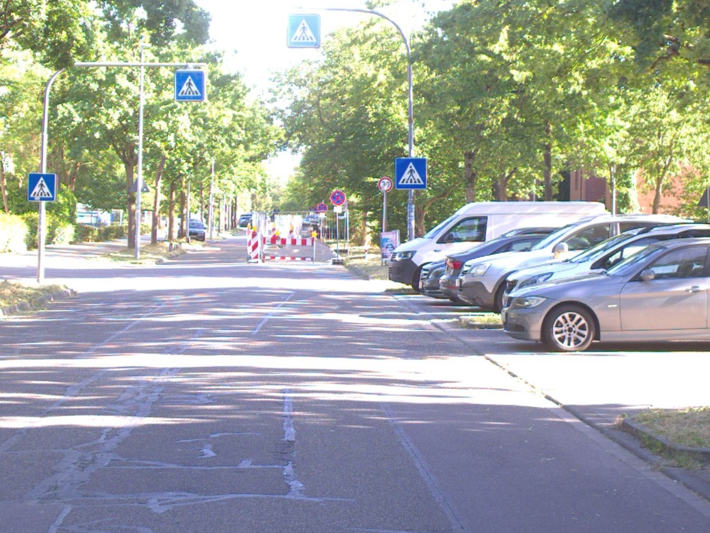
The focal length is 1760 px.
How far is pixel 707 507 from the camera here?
10.1 m

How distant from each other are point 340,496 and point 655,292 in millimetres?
12485

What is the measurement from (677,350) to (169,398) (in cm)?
854

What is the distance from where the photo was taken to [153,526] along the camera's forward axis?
29.6 feet

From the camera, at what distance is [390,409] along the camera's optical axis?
1471cm

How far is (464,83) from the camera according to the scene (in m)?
51.0

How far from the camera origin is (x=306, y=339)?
77.0 feet

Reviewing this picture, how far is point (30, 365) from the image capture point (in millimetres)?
19395

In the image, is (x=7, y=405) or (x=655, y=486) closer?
(x=655, y=486)

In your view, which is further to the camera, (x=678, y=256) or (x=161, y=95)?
(x=161, y=95)

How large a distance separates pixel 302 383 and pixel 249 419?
3285 millimetres

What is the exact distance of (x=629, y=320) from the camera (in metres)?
21.8

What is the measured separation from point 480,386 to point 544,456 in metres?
5.36

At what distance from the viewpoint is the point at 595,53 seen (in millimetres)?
41323

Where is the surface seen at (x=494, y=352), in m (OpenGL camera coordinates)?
(1.72, -1.05, -21.60)

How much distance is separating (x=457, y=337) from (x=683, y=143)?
54.2 meters

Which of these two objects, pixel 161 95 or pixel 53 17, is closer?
pixel 53 17

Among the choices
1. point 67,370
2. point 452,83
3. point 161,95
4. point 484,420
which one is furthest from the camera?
point 161,95

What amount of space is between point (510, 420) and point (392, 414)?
969 mm

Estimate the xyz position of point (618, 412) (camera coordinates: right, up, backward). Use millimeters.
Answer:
(2243, -1234, -15010)

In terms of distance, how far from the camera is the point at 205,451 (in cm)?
1180

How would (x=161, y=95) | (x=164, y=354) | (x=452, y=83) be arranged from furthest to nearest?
(x=161, y=95) → (x=452, y=83) → (x=164, y=354)

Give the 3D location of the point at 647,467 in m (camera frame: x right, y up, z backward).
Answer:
(1.94, -1.32, -11.71)
